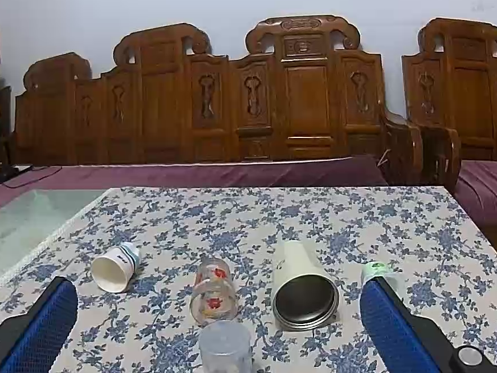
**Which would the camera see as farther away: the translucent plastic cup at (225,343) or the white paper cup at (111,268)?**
The white paper cup

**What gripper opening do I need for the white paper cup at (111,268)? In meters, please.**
0.066 m

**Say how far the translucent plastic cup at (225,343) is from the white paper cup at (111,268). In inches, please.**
11.4 in

